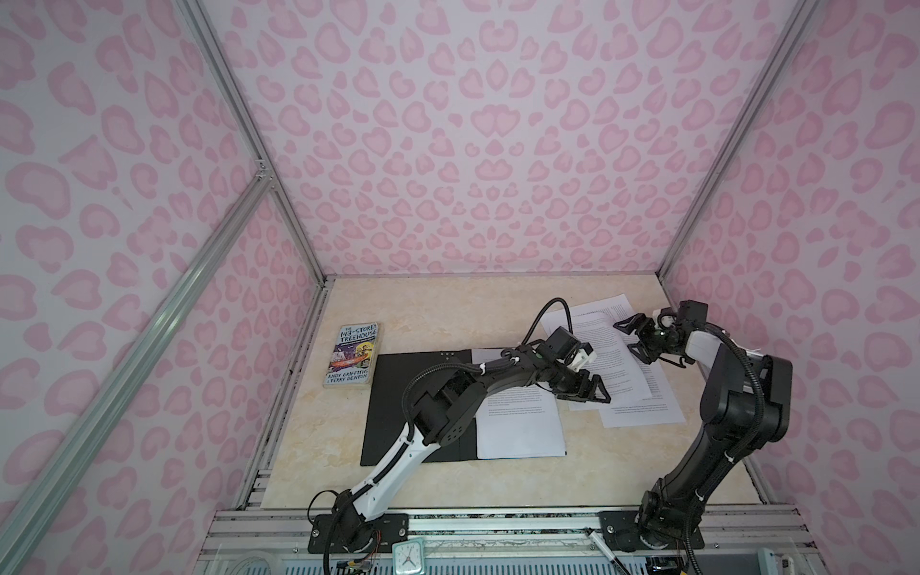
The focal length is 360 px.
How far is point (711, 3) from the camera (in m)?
0.720
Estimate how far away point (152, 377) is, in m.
0.638
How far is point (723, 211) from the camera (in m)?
0.986
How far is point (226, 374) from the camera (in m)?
0.830
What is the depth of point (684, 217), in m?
1.097
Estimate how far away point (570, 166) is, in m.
0.978
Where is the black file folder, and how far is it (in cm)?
(391, 367), 103.7 cm
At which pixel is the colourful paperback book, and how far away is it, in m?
(351, 364), 0.987 m
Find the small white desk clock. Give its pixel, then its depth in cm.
(407, 558), 69.8 cm
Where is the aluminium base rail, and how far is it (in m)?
(256, 532), 0.763 m
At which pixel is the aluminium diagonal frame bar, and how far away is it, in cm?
(143, 350), 57.8 cm
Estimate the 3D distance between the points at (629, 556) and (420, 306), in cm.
82.1
